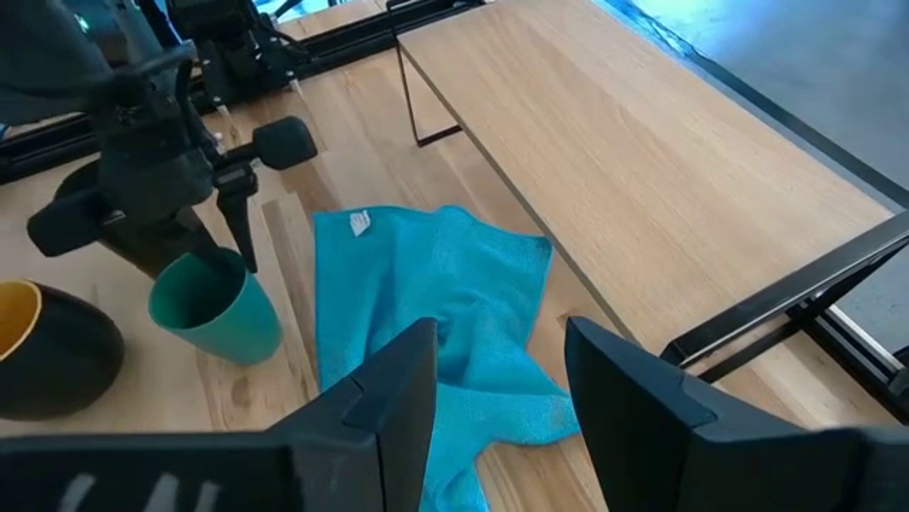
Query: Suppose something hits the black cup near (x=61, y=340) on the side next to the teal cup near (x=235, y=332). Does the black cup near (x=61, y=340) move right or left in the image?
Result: Left
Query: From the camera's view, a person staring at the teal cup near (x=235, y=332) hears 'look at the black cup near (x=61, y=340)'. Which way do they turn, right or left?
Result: Left
